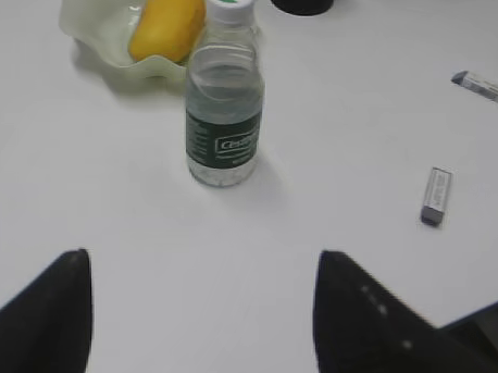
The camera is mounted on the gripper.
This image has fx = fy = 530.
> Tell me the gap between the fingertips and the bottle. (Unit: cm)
roughly 26.5 cm
